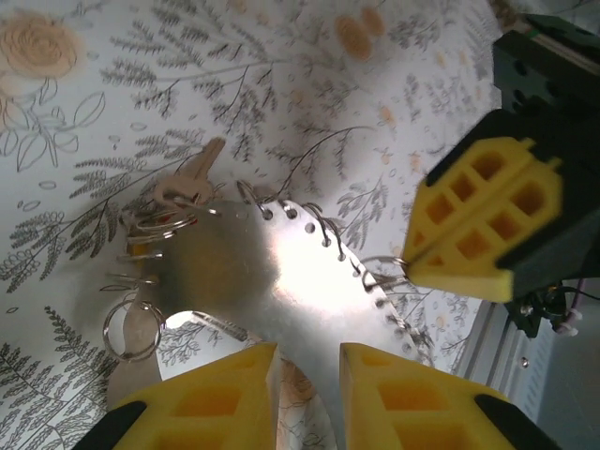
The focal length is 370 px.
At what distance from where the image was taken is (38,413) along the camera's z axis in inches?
5.12

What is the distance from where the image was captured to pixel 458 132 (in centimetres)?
37.5

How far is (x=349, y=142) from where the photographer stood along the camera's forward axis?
0.265 metres

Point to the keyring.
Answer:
(157,341)

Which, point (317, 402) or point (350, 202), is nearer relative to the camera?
point (317, 402)

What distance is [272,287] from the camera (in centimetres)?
14.8

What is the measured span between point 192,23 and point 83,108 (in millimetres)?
83

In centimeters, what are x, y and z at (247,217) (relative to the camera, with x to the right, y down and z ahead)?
(-2.2, -0.3, 14.6)

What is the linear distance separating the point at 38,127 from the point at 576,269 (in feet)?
0.732

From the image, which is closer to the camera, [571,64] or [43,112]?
[571,64]

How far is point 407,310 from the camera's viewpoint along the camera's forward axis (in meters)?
0.266

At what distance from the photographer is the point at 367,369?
0.074 meters

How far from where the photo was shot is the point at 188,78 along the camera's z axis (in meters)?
0.195

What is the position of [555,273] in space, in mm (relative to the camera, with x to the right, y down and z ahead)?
(95, 18, 136)

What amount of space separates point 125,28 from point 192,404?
0.603 ft

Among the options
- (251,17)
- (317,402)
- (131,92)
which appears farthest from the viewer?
(251,17)

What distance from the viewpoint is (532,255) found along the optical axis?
116 millimetres

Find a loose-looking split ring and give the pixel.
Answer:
[130, 329]

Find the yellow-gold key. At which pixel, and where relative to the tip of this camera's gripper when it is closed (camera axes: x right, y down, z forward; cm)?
(192, 177), offset (-5.7, -5.8, 8.9)

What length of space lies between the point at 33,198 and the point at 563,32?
215mm
